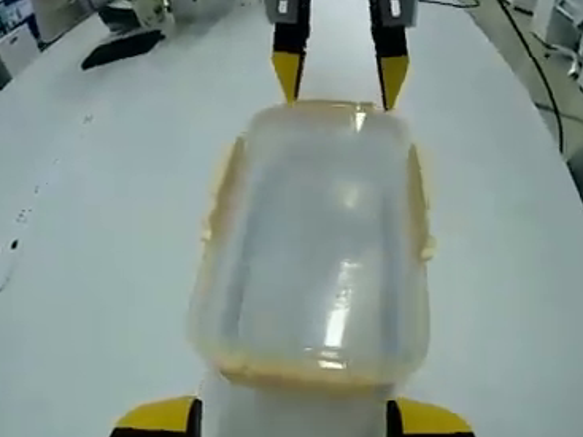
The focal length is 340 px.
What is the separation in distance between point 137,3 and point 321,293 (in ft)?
2.33

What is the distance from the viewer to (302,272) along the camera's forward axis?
22.3cm

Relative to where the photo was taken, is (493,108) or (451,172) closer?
(451,172)

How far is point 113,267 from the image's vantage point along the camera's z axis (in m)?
0.24

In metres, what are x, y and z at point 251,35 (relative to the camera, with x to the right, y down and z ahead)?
(-0.065, -0.302, 0.493)

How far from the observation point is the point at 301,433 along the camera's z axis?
0.17m

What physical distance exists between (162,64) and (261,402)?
49.1 centimetres

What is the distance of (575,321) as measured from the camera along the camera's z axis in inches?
7.14

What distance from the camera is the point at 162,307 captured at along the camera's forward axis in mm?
220

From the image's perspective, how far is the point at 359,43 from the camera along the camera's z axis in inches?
17.65

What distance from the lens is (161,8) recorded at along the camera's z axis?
1.863ft

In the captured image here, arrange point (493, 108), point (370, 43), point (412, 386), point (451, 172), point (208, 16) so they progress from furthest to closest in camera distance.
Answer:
point (208, 16) > point (370, 43) > point (493, 108) > point (451, 172) > point (412, 386)

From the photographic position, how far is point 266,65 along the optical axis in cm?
41.6

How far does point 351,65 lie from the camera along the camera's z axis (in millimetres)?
401

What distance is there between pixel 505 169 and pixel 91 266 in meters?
0.39

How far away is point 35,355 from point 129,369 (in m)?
0.10

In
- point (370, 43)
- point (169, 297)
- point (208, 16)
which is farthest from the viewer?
point (208, 16)

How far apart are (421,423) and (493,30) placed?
11.446 ft

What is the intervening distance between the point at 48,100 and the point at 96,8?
830 millimetres

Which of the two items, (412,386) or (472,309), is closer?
(412,386)

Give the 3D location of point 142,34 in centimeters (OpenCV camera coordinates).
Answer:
(-29.6, -37.4, 55.2)

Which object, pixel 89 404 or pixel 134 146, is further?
pixel 134 146

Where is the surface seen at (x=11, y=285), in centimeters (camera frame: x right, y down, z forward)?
(-27.5, 5.8, 24.0)
